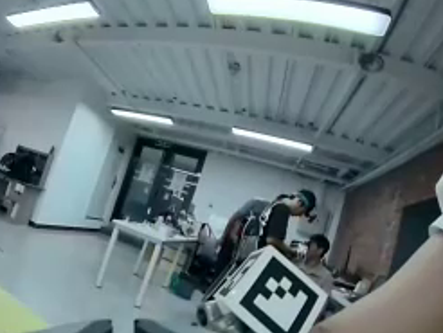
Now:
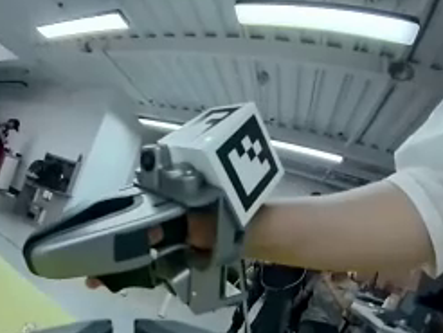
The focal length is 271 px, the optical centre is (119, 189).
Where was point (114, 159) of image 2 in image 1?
[87, 151]
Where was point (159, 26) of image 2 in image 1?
[131, 15]
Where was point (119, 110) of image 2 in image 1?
[91, 101]
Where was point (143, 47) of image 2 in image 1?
[114, 37]
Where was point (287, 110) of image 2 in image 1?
[258, 101]
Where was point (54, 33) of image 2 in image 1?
[24, 22]
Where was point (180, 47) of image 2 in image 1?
[152, 37]
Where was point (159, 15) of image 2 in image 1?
[131, 4]
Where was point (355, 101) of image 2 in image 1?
[326, 92]
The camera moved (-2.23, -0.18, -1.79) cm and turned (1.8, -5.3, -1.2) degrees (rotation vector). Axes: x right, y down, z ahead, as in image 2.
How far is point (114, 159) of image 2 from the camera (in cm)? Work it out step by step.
Same point in image 1: (87, 151)
Lens distortion: small
Without the rotation = (87, 151) rotated by (-1.8, 5.3, 1.2) degrees = (113, 159)
Parallax in x = 113 - 114 = -1 px, too small to triangulate
Estimated depth ≈ 428.5 cm
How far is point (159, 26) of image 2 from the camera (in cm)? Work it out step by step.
Same point in image 1: (131, 15)
Lens distortion: too large to triangulate
Estimated depth ≈ 241.1 cm
